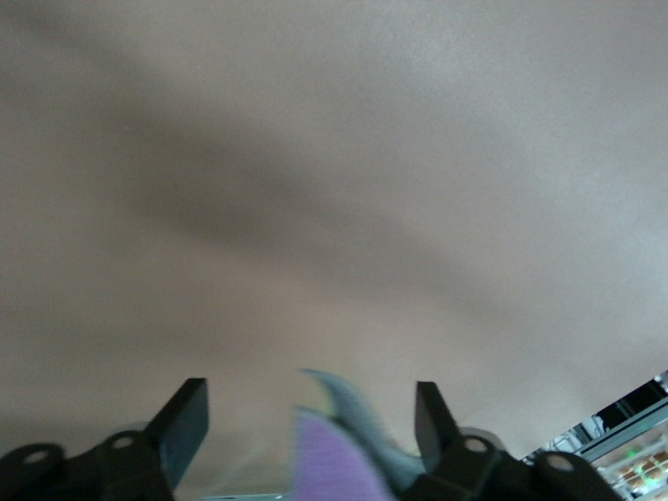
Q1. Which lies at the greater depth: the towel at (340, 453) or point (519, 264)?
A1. Point (519, 264)

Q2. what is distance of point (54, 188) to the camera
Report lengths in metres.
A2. About 0.324 m

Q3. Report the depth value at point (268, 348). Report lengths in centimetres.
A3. About 53.8 cm

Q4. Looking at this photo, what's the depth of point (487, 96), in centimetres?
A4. About 37.8 cm

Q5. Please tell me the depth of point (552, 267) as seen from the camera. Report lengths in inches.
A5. About 23.7 in

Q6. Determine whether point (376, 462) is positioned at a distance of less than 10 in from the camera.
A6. Yes

